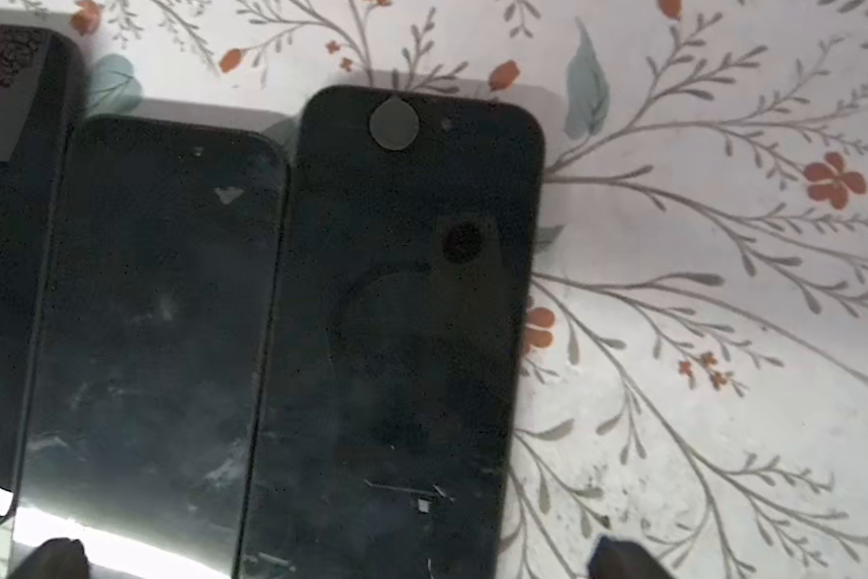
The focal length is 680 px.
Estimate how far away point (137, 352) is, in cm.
20.3
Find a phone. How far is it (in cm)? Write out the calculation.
Pixel: (413, 190)
Opposite edges: (267, 363), (513, 392)
Apparent size = sqrt((513 - 267)**2 + (392 - 363)**2) = 248 px
Real size ~ 6.9 cm
Distance = focal length * real size / apparent size = 680 * 6.9 / 248 = 18.9 cm
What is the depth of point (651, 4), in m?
0.196
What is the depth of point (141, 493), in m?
0.200
